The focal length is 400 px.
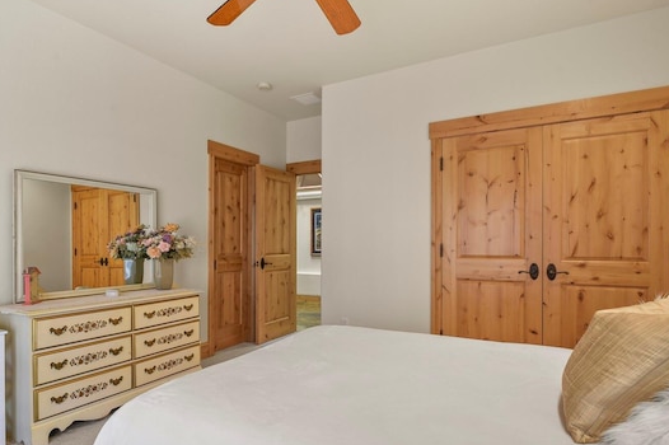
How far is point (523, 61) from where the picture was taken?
3.48 meters

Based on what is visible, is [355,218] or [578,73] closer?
[578,73]

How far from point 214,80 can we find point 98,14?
131 cm

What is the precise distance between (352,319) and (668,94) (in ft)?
9.84

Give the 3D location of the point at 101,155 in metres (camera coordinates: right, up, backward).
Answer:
(-1.85, 0.53, -3.08)

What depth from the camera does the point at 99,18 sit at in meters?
2.89

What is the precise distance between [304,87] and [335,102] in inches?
14.6

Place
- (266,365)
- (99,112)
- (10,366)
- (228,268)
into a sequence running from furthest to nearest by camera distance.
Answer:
(228,268) → (99,112) → (10,366) → (266,365)

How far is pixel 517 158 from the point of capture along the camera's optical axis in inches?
136

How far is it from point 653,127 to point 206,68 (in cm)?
362

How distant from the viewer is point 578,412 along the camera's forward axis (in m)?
1.03

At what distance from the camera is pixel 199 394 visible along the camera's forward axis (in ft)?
4.01

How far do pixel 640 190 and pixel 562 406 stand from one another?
2608 millimetres

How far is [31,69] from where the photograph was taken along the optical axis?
265 centimetres

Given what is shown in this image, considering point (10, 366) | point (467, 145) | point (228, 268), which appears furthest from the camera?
point (228, 268)

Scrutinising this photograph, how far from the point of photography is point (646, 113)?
3.11 m

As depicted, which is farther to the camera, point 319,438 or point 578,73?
point 578,73

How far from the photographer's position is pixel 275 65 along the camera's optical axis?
12.3ft

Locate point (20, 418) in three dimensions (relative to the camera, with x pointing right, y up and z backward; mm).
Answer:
(-1793, -1123, -2140)

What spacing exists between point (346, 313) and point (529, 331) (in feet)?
5.28

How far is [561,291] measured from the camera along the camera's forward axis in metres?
3.27

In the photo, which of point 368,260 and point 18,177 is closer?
point 18,177

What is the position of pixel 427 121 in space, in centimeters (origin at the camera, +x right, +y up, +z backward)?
(84, 92, -381)
